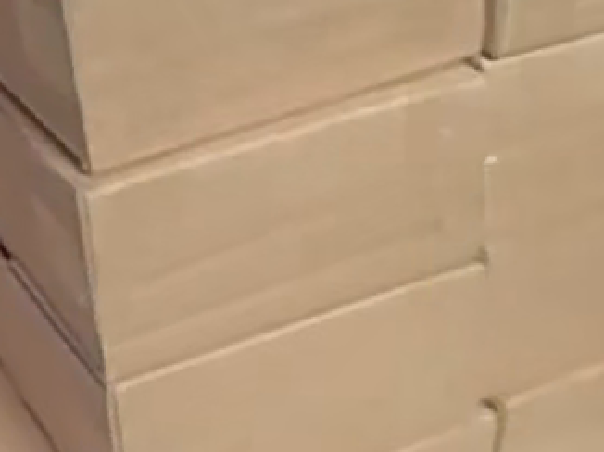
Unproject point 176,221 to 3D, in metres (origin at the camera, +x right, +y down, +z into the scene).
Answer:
(-0.069, -0.003, 0.775)

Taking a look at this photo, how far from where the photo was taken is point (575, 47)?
845 millimetres

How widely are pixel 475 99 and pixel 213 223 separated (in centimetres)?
16.6

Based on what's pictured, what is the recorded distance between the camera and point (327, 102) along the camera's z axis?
78.5 cm

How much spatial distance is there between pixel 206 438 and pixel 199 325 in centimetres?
7.7

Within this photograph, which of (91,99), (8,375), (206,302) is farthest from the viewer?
(8,375)

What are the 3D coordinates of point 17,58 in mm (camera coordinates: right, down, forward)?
(-160, -94, 788)

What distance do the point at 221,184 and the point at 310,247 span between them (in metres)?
0.082

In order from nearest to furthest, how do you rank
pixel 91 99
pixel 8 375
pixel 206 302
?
pixel 91 99 < pixel 206 302 < pixel 8 375

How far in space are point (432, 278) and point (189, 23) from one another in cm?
23.8

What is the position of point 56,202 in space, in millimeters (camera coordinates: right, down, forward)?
(-135, -13, 774)

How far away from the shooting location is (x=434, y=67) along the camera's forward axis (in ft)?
2.647

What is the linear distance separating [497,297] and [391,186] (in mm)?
131

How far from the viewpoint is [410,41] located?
795 mm

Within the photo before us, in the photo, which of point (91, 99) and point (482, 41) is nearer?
point (91, 99)

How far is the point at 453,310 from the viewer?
0.888 metres

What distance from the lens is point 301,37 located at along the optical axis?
2.511 feet

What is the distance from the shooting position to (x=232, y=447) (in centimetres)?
86.1

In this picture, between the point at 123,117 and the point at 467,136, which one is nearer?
the point at 123,117

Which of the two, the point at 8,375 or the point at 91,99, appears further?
the point at 8,375

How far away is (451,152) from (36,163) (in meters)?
0.239

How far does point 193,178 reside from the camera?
0.761 m

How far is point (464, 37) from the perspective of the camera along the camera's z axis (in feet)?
2.651
